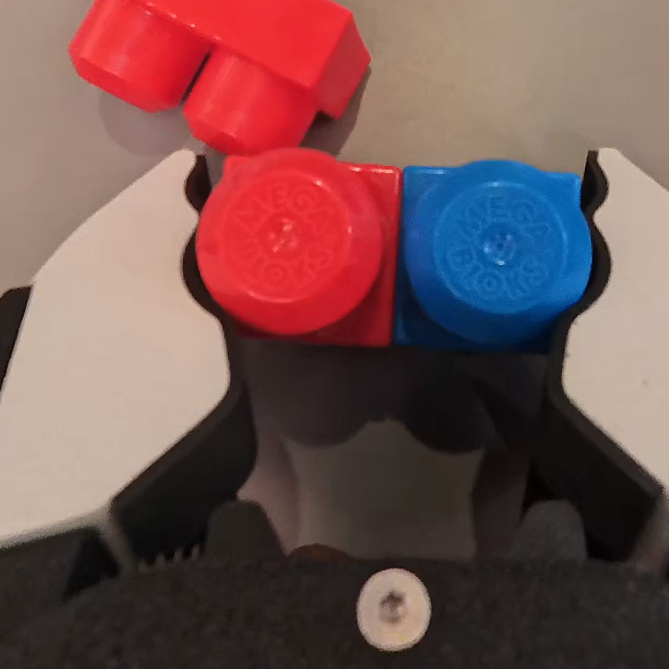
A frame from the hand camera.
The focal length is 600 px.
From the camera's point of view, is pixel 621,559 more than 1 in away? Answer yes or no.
yes
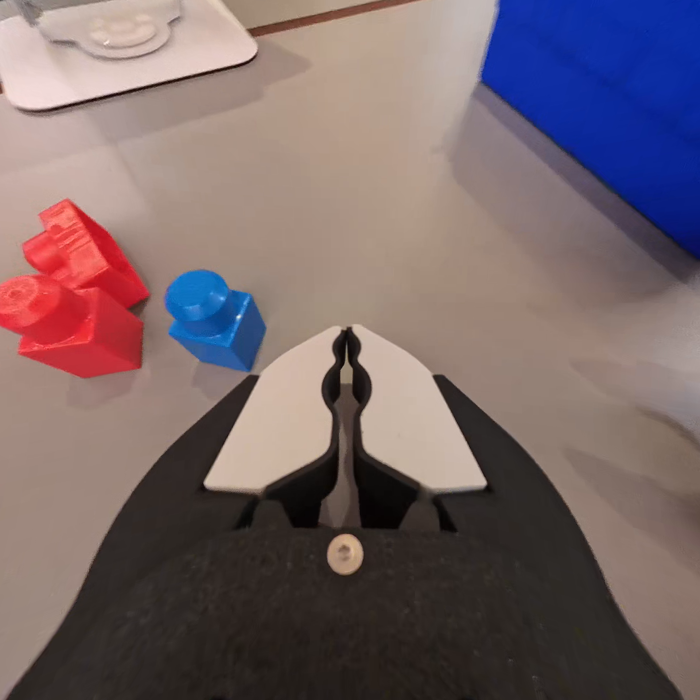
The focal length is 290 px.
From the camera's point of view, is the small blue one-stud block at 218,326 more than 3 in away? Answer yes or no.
yes
